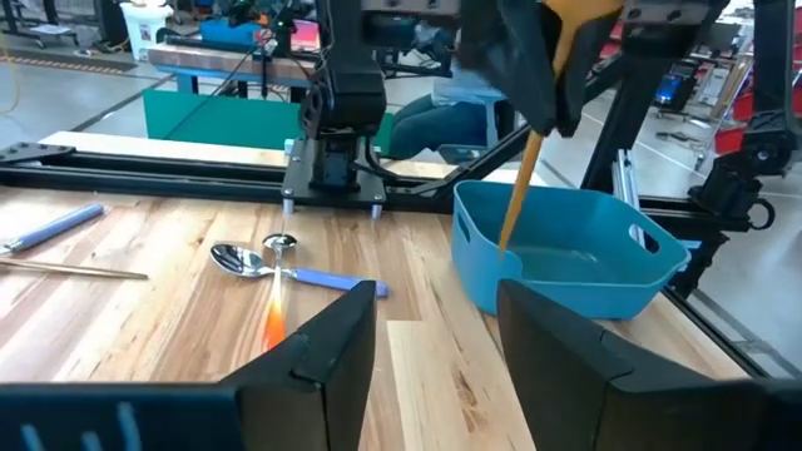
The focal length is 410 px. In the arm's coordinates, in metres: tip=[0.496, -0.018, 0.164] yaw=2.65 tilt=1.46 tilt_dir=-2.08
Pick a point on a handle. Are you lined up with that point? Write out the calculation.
Handle: at (318, 277)
Spot straight below the gripper: below the image
Offset right in the image ≈ -0.070 m
Offset up in the image ≈ 0.230 m
Image right, in the arm's axes = (cos(yaw), sin(yaw)) = (cos(2.65), sin(2.65)) = (-0.882, 0.472)
Image up, in the arm's axes = (-sin(yaw), cos(yaw)) = (-0.472, -0.882)
Move = offset right × image right + offset up × image up = -0.070 × (-0.882, 0.472) + 0.230 × (-0.472, -0.882) = (-0.047, -0.236) m
Target = tip + move = (0.496, -0.018) + (-0.047, -0.236) = (0.449, -0.254) m
Distance to move = √((-0.047)² + (-0.236)²) = 0.241 m
Lined up (within 0.02 m)? 0.241 ≥ 0.02, so no
